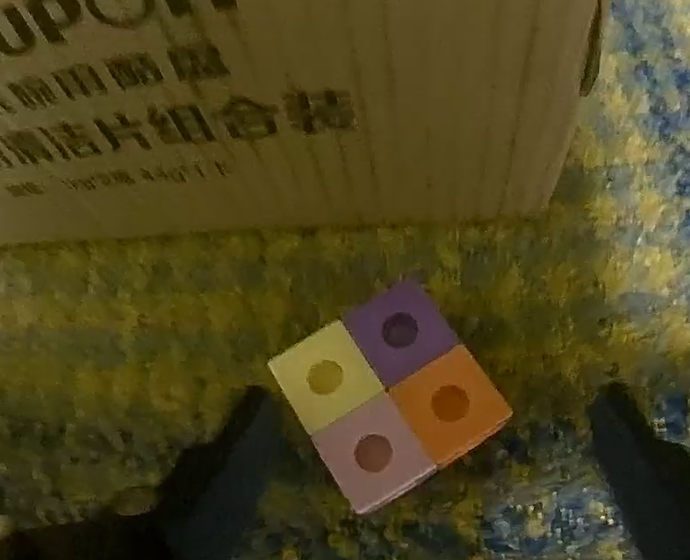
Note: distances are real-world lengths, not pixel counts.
**Question:** How much distance lies between the spot at pixel (470, 158) and the spot at pixel (331, 500), point to point? Answer in a sentence.
**Answer:** I'd say 0.087 metres.

**Question:** how far apart the spot at pixel (556, 142) and the spot at pixel (443, 555)
Tell me briefly.
**Answer:** roughly 0.098 metres

**Question:** What is the distance between the camera and the spot at pixel (301, 262)? Tell me briefly.
**Answer:** Around 0.150 metres.

**Question:** What's the camera's distance to the spot at pixel (443, 555)? Tell me briefly.
**Answer:** Roughly 0.113 metres.

